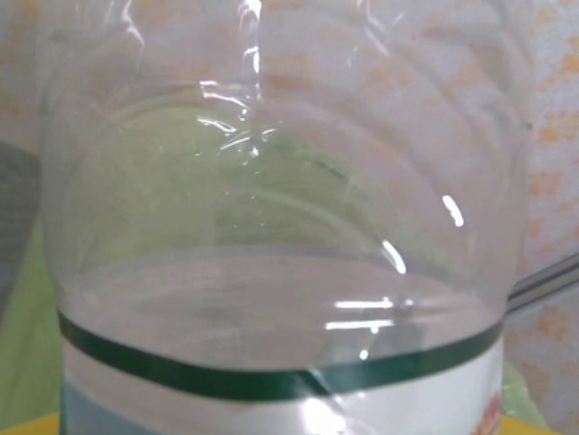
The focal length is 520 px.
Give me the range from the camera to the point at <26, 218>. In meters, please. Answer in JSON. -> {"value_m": 0.473}
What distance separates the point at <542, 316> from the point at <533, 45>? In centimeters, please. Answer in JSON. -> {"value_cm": 47.8}
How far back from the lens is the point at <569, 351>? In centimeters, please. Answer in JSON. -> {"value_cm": 76.1}
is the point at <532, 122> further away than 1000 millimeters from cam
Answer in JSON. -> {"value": false}
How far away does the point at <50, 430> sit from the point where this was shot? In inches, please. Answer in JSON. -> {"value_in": 2.8}
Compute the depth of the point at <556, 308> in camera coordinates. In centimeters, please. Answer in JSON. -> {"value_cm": 79.8}
